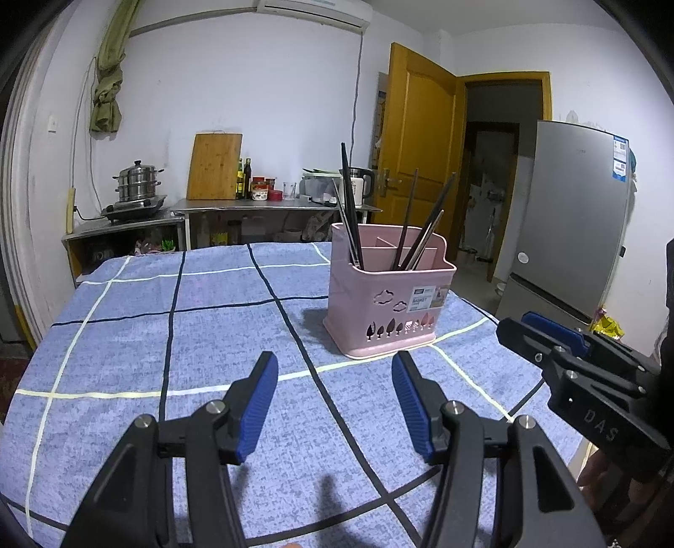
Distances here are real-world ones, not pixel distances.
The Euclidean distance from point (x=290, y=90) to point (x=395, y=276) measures 1759 millimeters.
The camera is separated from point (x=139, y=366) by 225 millimeters.
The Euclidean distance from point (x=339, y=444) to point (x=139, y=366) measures 233 millimeters.
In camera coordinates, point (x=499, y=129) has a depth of 2220 millimeters.
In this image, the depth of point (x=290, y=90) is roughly 1358 millimeters.
